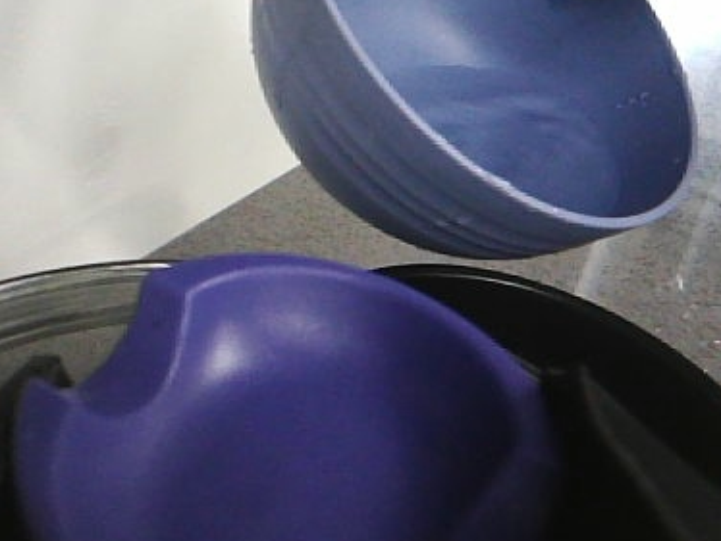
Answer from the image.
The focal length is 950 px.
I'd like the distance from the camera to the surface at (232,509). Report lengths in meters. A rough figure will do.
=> 0.10
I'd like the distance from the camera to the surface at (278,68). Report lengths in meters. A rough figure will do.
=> 0.25
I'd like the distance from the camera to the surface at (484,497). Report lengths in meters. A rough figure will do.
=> 0.10
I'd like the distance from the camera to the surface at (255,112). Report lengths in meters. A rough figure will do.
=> 0.58
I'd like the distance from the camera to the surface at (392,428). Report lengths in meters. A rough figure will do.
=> 0.11
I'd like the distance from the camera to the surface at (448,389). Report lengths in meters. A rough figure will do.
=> 0.11
